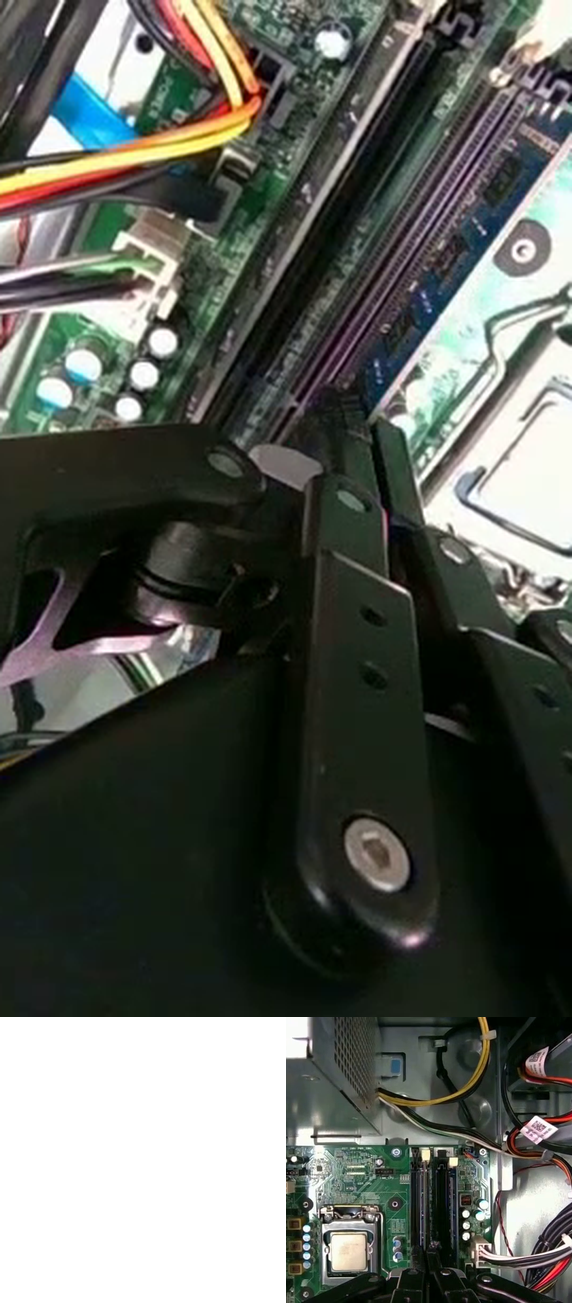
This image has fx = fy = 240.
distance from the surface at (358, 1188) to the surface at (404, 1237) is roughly 2.2 inches
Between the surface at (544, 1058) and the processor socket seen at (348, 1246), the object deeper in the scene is the processor socket seen at (348, 1246).
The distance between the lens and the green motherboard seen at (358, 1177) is 7.7 inches.
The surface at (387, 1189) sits 7.7 inches from the camera.
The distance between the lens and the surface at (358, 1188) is 7.7 inches.
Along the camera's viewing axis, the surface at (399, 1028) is 8.4 inches out.
